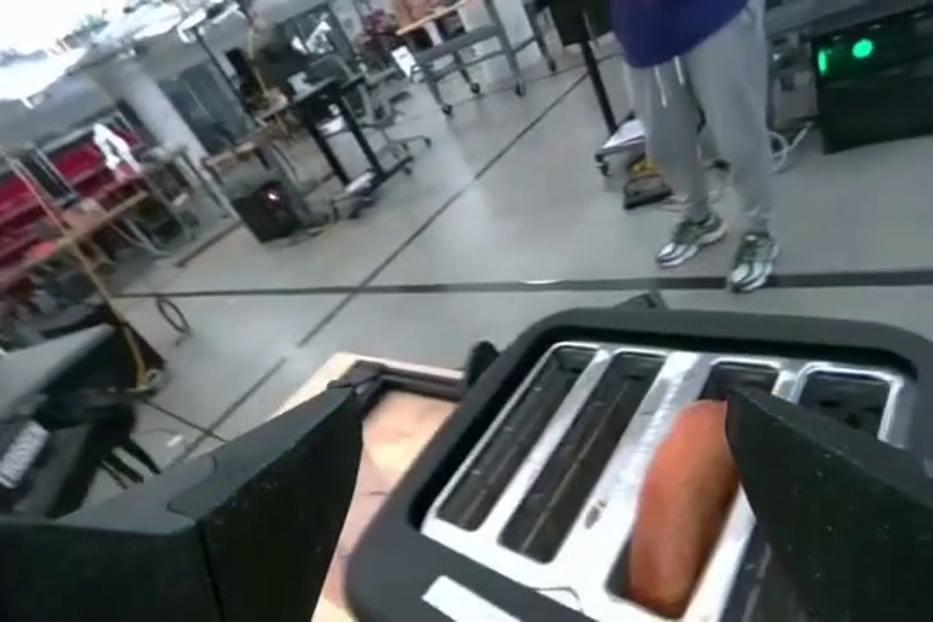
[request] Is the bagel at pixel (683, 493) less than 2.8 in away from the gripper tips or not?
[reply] No.
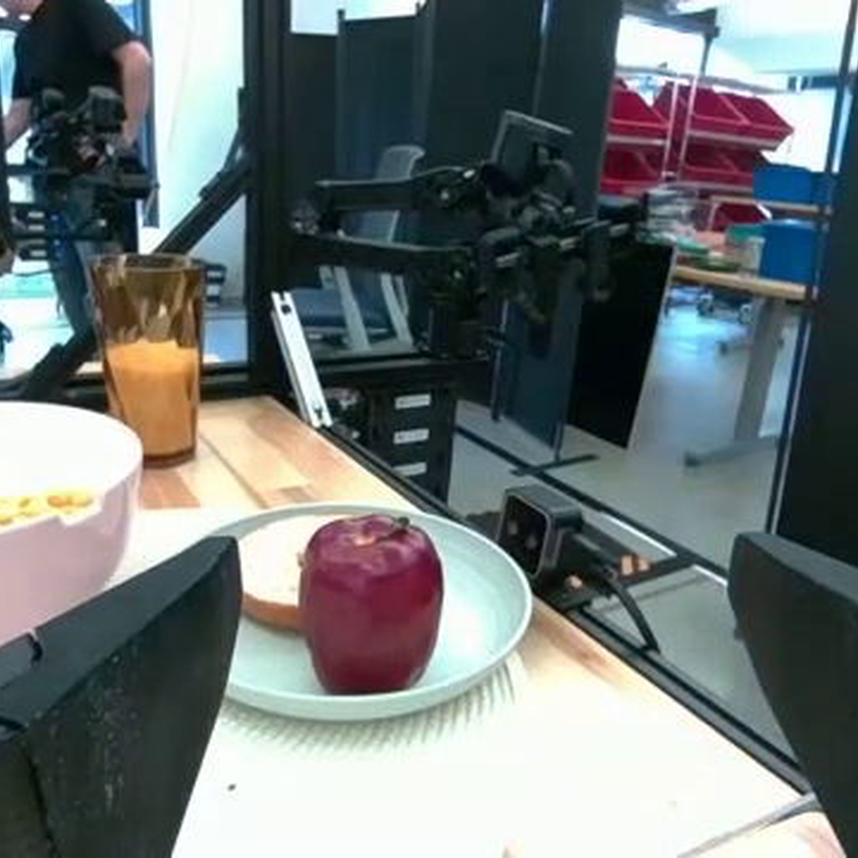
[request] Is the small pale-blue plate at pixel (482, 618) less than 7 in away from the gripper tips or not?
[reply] No.
